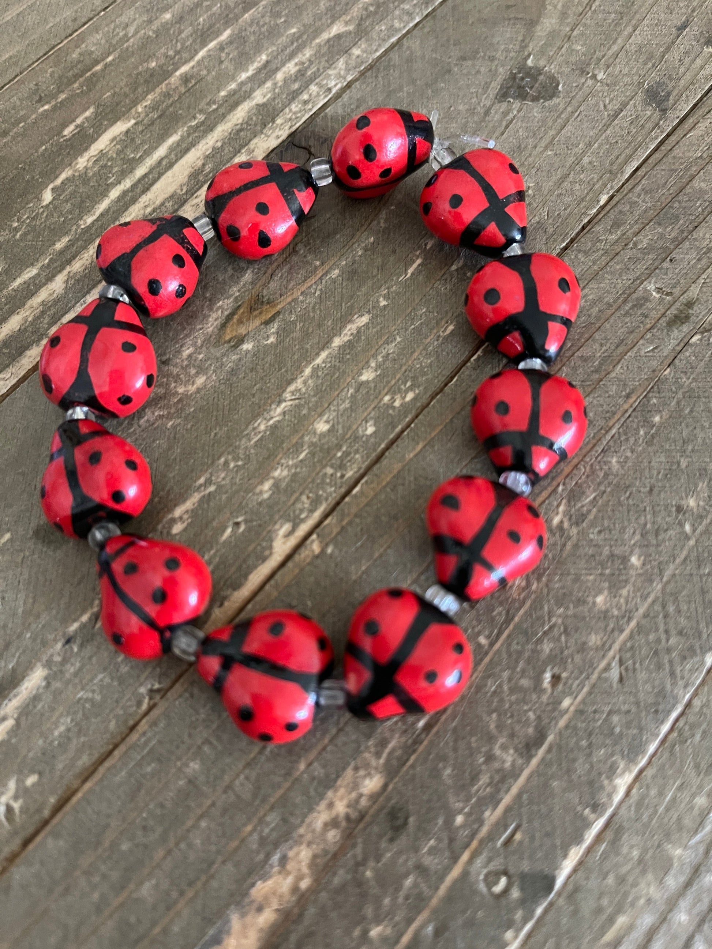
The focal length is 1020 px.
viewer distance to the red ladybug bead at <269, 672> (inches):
4.7
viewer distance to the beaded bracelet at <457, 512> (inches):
5.0
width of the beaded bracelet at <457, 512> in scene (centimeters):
6.8
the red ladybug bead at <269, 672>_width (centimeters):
1.6
